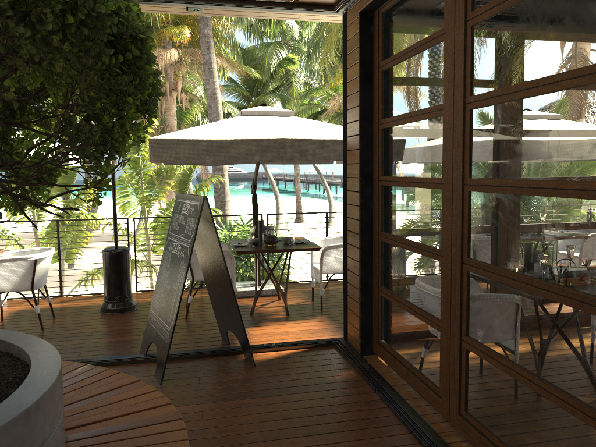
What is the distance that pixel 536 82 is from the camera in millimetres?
2301

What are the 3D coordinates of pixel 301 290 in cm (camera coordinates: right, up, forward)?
(5, -101, 682)

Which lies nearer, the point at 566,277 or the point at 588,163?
the point at 588,163

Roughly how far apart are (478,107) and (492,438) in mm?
1756

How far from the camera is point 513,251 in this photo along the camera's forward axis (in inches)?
99.1

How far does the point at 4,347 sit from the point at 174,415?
805mm

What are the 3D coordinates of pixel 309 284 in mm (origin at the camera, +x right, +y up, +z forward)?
(158, -981, 7165)

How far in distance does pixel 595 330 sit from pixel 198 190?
33.6 feet

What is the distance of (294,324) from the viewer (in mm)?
5309

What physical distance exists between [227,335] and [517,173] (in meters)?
3.06

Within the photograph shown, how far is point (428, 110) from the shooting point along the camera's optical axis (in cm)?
332

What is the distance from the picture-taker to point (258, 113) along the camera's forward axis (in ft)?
18.2

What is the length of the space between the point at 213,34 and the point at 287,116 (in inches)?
653

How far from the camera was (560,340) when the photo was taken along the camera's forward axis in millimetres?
2220

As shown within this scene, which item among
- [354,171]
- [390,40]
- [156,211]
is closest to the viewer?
[390,40]

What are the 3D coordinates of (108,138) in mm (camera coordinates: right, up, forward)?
(-524, 207, 1427)

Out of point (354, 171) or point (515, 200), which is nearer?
point (515, 200)

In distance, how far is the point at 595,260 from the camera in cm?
201

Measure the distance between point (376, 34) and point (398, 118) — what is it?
0.81 meters

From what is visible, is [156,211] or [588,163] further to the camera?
[156,211]

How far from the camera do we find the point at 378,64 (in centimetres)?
411

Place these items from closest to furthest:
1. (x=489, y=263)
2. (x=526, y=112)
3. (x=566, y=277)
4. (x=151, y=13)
(x=566, y=277) < (x=526, y=112) < (x=489, y=263) < (x=151, y=13)

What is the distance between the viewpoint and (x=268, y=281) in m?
6.95
